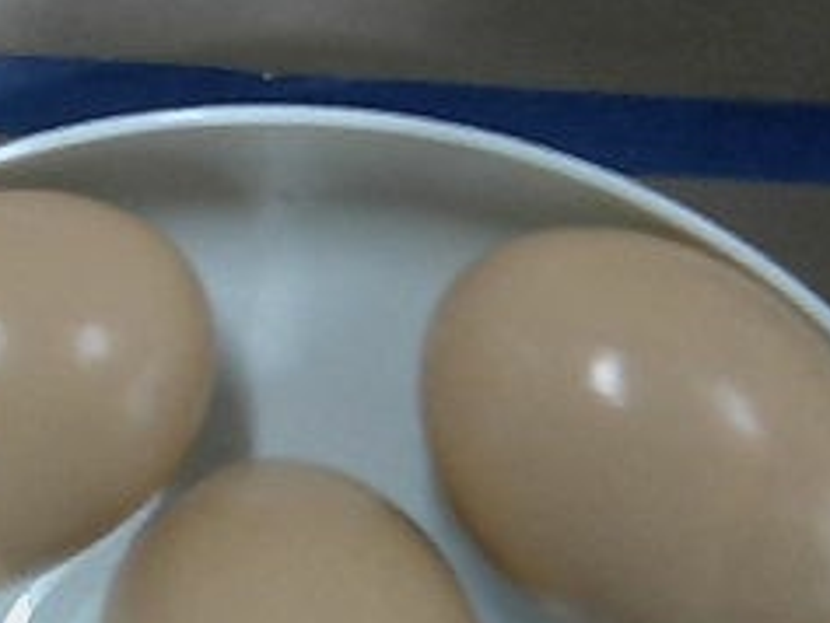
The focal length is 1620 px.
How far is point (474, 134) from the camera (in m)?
0.17
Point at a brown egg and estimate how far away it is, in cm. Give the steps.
Pixel: (660, 453)
Edges: (544, 600), (782, 302)
Span in the image = √((782 − 544)² + (600 − 302)²) = 381 px
Actual span ≈ 4.0 cm
Depth = focal length × actual span / span in the image = 1620 × 4.0 / 381 = 17.0 cm
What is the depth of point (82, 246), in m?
0.17
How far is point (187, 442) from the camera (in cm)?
17.8
